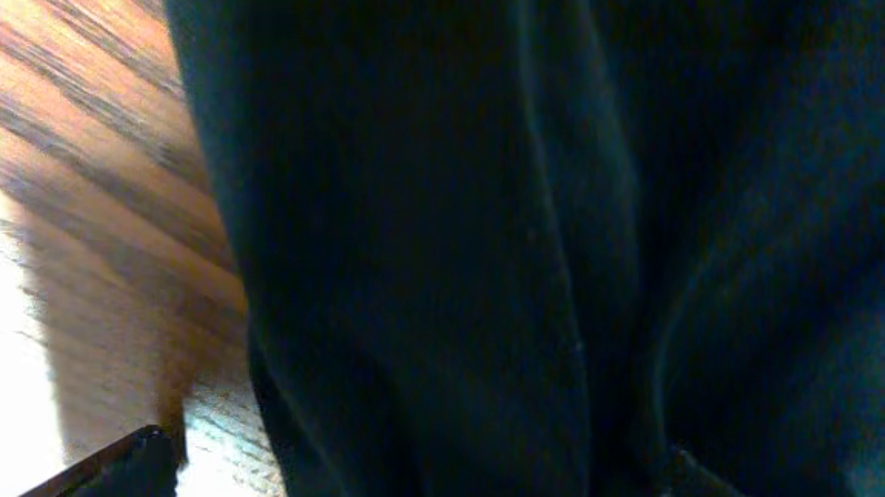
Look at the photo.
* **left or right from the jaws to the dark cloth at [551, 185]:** right
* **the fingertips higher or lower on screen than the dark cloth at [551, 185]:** lower
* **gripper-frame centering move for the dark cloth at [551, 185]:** 3 centimetres right and 5 centimetres up
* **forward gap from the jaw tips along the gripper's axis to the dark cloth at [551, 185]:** 2 centimetres
